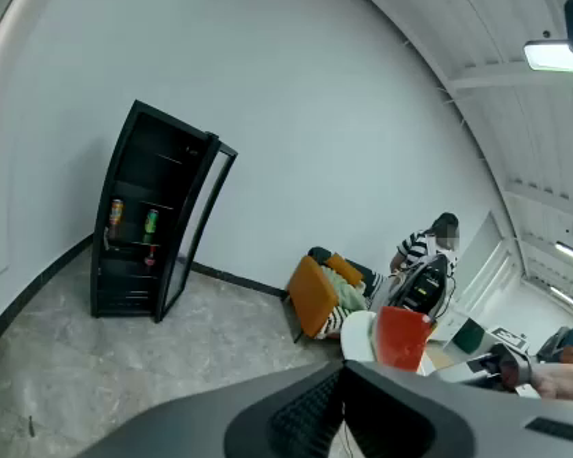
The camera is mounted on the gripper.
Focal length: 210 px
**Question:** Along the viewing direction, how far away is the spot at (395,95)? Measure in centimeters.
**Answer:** 157.1 cm

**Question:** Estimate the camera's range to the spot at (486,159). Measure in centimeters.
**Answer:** 182.8 cm

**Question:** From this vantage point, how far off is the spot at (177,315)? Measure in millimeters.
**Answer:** 1231 mm

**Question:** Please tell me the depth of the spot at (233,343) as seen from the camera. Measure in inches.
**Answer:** 47.6 in

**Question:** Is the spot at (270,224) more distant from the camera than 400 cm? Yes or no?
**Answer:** No

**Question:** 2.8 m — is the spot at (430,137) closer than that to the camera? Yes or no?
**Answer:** Yes

